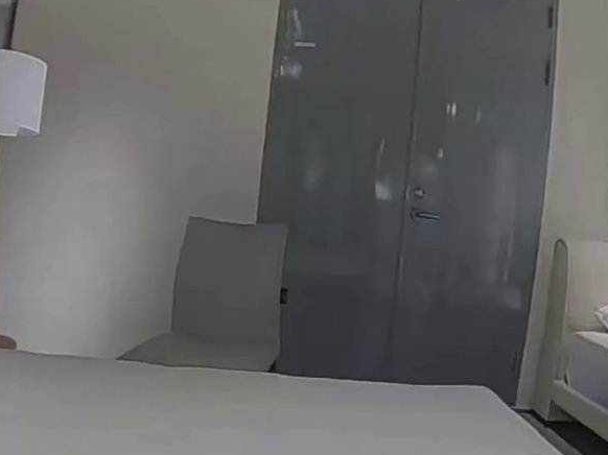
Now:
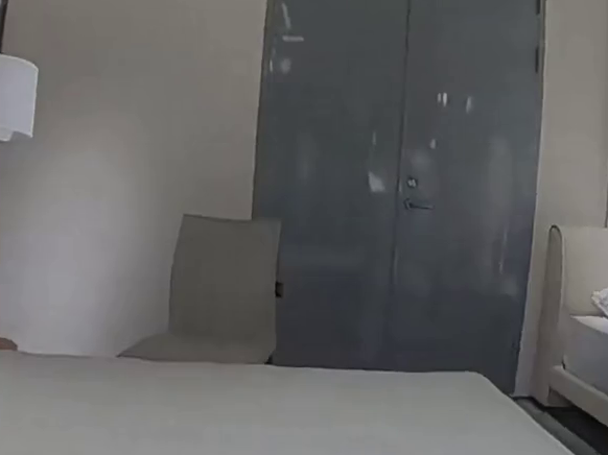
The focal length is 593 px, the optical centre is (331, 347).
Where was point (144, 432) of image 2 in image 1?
[147, 437]
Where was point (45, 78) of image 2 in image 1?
[54, 76]
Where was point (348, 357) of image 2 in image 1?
[349, 366]
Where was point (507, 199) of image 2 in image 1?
[513, 212]
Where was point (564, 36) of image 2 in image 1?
[575, 50]
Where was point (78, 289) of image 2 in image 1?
[81, 289]
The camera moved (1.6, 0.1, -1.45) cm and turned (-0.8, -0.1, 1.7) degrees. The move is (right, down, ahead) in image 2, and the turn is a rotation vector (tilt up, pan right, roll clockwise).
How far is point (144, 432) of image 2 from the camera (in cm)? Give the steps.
In image 1: (147, 437)
Lens distortion: too large to triangulate
Depth by eye ≈ 90.6 cm
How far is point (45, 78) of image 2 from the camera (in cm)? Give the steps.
In image 1: (54, 76)
Lens distortion: too large to triangulate
Depth by eye ≈ 255.4 cm
